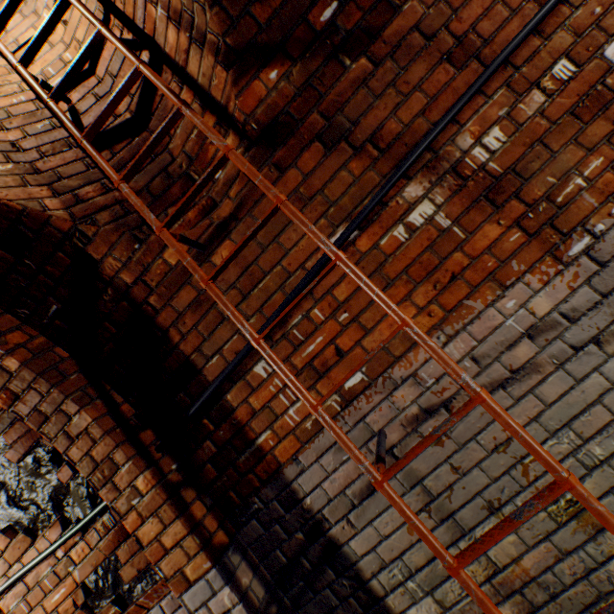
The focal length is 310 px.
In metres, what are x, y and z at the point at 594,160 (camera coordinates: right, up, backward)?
(1.20, 0.61, -1.28)

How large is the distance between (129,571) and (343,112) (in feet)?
8.74

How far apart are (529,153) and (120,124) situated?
207 centimetres

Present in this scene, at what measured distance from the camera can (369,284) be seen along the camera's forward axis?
104cm

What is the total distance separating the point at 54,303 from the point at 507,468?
2307 millimetres

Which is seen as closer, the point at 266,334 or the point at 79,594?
the point at 266,334

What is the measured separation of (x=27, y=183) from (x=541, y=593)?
296 cm

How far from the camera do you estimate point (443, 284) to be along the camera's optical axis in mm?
1405

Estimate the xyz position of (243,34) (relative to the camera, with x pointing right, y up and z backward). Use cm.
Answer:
(-28, 118, -133)

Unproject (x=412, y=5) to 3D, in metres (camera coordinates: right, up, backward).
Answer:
(0.46, 1.32, -1.34)

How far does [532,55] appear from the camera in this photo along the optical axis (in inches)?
52.1

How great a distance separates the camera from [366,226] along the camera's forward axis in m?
1.47

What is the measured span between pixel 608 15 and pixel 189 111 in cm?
178

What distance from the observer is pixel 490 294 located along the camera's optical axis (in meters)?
1.36

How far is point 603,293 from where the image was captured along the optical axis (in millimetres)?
1265

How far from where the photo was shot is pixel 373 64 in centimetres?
139

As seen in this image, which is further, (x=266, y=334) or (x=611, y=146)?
(x=611, y=146)

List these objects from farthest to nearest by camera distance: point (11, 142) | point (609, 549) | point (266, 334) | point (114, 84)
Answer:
point (114, 84) > point (11, 142) > point (609, 549) > point (266, 334)

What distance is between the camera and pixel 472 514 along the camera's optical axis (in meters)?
1.35

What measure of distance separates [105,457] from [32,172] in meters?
1.48

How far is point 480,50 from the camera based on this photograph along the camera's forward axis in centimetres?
135

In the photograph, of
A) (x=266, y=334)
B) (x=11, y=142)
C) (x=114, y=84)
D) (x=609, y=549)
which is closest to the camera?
(x=266, y=334)

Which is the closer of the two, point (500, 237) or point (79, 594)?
point (500, 237)
